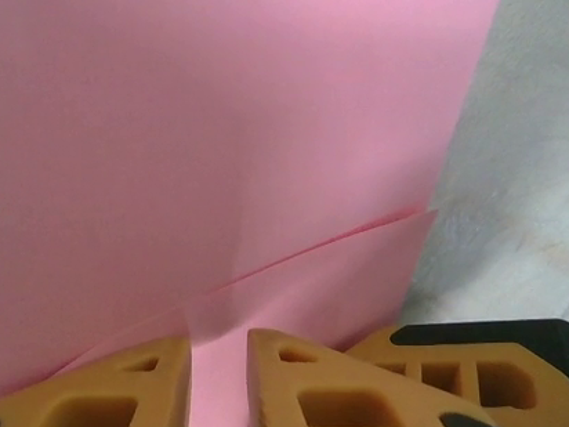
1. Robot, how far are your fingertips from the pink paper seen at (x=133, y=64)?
Approx. 2.2 in.
